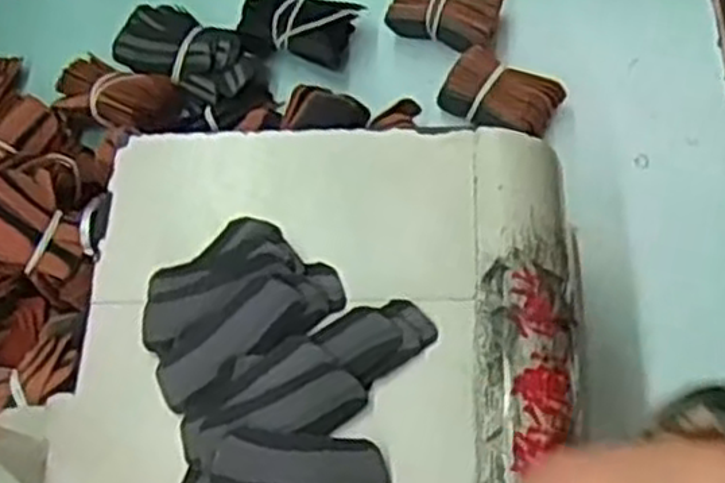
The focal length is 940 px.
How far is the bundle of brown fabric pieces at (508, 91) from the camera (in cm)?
60.6
